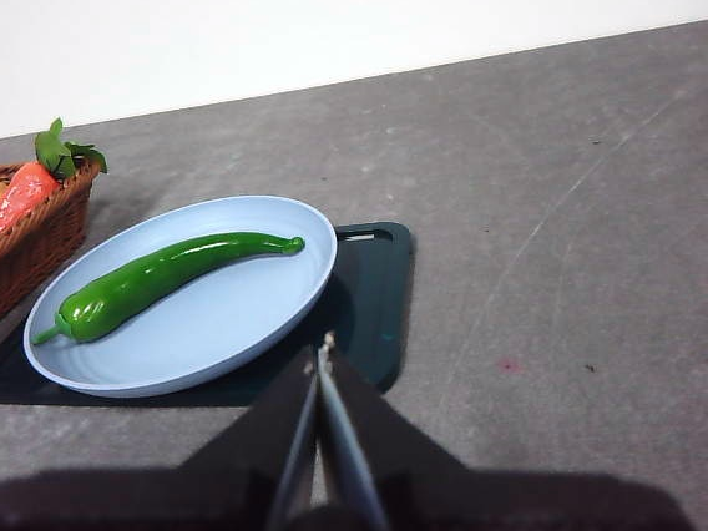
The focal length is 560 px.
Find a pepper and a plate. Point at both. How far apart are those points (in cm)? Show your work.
Pepper: at (94, 310), depth ≈ 34.7 cm
Plate: at (218, 322), depth ≈ 35.0 cm
Difference in the image plane ≈ 7.6 cm
Depth difference = 35.0 - 34.7 = 0.3 cm
Total distance = √(difference in the image plane² + depth difference²) = √(7.6² + 0.3²) = 7.6 cm
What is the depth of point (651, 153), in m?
0.411
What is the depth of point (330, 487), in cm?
11.1
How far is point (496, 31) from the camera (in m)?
0.657
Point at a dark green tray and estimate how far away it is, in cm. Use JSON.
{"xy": [360, 304], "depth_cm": 33.7}
